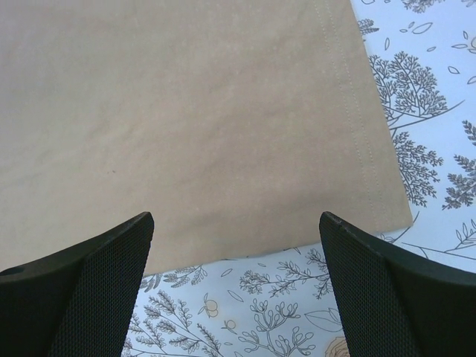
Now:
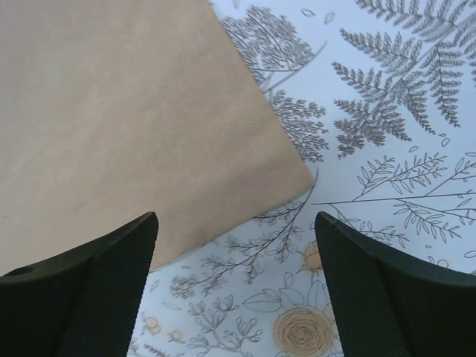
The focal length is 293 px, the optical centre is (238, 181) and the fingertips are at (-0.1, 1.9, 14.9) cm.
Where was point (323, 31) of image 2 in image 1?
[463, 90]
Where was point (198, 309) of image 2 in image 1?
[261, 307]
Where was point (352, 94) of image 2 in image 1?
[474, 153]
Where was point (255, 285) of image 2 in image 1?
[322, 302]
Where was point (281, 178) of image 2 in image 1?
[380, 210]
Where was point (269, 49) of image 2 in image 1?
[405, 93]
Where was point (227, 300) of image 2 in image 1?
[291, 307]
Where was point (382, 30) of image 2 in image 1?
out of view
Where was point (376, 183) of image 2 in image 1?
[473, 242]
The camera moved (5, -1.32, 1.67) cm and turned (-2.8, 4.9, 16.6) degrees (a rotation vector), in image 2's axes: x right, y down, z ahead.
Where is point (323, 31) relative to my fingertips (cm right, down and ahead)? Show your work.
In image 1: (463, 90)
Lens distortion: small
Corrected for the turn = (463, 90) rotated by (2.8, -4.9, -16.6) degrees = (395, 24)
Disparity in x = 395 - 323 = 72 px
Pixels from centre = 395 - 238 = 157 px
Depth = (focal length * move right - pixels from centre * move ahead) / disparity = (293 * 5 - 157 * 1.67) / 72 = (1465 - 262.19) / 72 = 1202.81 / 72 = 16.7 cm
Right of the camera: about 4.9 cm
Down from the camera: about -8.7 cm
Offset = (right, down, depth) - fingertips = (4.9, -8.7, 16.7) - (-0.1, 1.9, 14.9) = (5.0, -10.6, 1.8) cm
Would closing now pinch that exact spot? no
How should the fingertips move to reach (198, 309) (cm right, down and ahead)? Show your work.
In image 1: (261, 307)
Lens distortion: small
Corrected for the turn = (261, 307) rotated by (2.8, -4.9, -16.6) degrees = (268, 282)
Disparity in x = 268 - 198 = 70 px
Pixels from centre = 268 - 238 = 30 px
Depth = (focal length * move right - pixels from centre * move ahead) / disparity = (293 * 5 - 30 * 1.67) / 70 = (1465 - 50.1) / 70 = 1414.9 / 70 = 20.2 cm
Right of the camera = (x - centre x) * depth / focal length = (198 - 238) * 20.2 / 293 = -2.8 cm
Down from the camera = (y - centre y) * depth / focal length = (309 - 181) * 20.2 / 293 = 8.8 cm
Offset = (right, down, depth) - fingertips = (-2.8, 8.8, 20.2) - (-0.1, 1.9, 14.9) = (-2.7, 6.9, 5.3) cm
Would closing now pinch that exact spot? no
